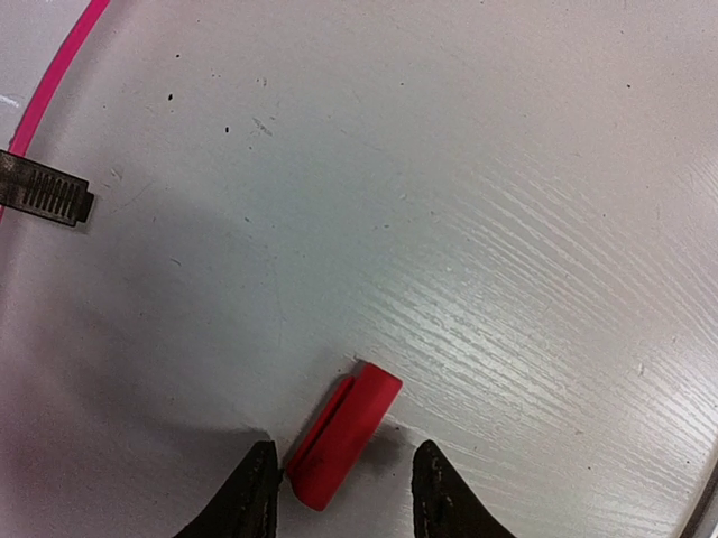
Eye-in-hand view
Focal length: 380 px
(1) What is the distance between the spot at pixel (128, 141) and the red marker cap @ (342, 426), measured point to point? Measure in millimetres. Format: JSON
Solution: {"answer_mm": 106}
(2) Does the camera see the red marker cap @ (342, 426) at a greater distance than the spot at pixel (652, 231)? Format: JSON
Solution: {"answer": false}
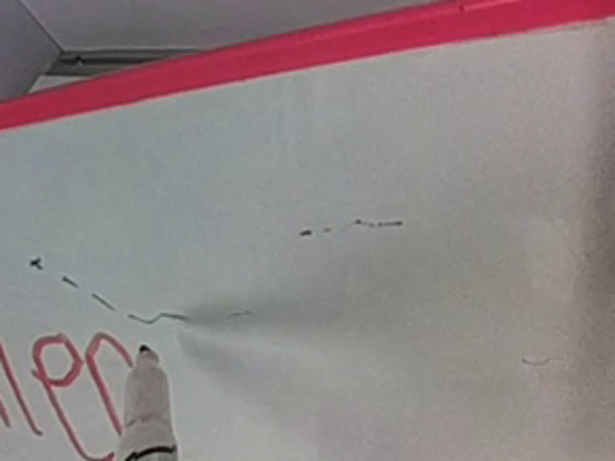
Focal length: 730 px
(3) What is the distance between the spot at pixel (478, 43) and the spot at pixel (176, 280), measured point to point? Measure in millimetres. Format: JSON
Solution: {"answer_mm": 79}
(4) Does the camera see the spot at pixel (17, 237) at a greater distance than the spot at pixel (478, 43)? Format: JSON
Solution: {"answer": true}
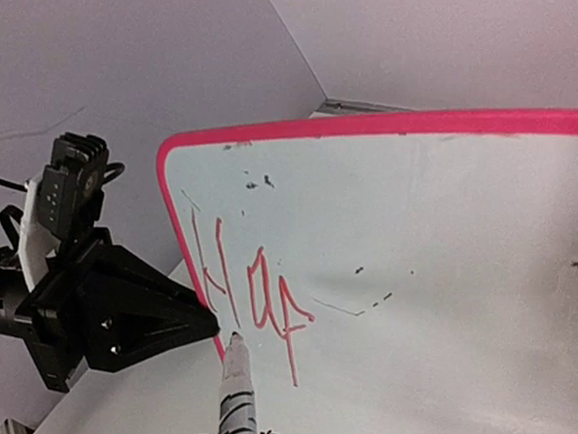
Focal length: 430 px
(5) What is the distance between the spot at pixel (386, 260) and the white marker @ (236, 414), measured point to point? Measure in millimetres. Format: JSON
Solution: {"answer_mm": 70}
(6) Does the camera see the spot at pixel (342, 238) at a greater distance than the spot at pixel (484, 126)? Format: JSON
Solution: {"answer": true}
